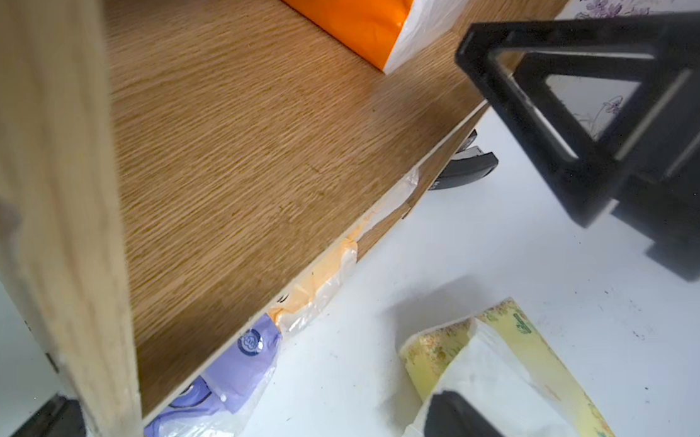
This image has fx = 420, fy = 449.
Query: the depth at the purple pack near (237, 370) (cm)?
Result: 24.0 centimeters
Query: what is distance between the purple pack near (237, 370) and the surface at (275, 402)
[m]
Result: 0.085 meters
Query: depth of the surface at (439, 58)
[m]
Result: 0.290 meters
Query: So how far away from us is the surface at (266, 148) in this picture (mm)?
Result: 202 millimeters
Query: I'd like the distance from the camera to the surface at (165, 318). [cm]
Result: 14.5 centimeters
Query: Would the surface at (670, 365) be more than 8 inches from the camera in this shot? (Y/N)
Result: Y
